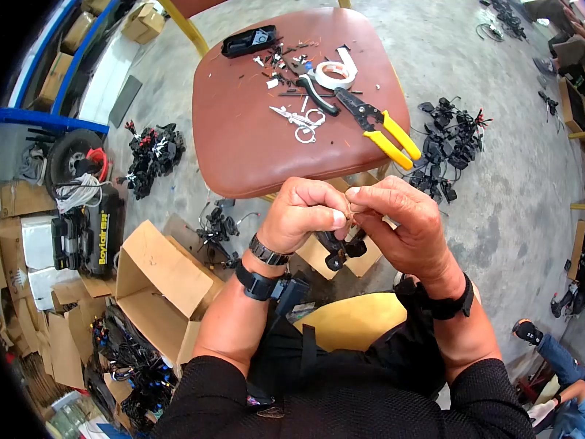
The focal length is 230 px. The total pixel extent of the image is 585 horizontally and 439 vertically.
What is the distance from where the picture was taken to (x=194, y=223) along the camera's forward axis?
3.041 feet

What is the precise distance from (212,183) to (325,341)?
1.499 ft

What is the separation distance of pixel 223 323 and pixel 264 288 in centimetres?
8.4

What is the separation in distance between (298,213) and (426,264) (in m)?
0.144

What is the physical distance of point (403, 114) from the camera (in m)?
0.297

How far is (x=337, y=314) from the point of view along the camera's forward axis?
0.535 m

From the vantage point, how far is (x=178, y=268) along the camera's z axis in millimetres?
667

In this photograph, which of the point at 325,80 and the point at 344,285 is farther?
the point at 344,285

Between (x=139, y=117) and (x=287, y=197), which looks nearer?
(x=287, y=197)

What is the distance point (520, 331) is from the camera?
56.9 centimetres

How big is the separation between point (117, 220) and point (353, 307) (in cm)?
132.7

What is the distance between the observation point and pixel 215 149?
0.371 meters

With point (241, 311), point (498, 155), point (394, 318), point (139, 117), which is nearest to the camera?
point (241, 311)

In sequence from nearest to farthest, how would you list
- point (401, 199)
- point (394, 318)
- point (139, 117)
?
point (401, 199) → point (394, 318) → point (139, 117)

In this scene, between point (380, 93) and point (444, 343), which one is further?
point (380, 93)

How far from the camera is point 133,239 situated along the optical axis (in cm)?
68.3

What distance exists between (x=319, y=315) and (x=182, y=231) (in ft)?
2.339

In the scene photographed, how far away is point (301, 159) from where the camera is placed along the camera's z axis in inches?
13.13

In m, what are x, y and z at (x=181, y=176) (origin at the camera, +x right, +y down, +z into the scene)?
(-0.504, -0.191, 0.914)

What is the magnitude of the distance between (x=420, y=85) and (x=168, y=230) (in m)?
1.254

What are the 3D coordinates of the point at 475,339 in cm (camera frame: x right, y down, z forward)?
(24.4, 16.7, 19.8)

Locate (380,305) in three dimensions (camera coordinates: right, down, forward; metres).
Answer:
(0.223, 0.222, 0.516)

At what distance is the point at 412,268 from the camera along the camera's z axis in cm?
20.8
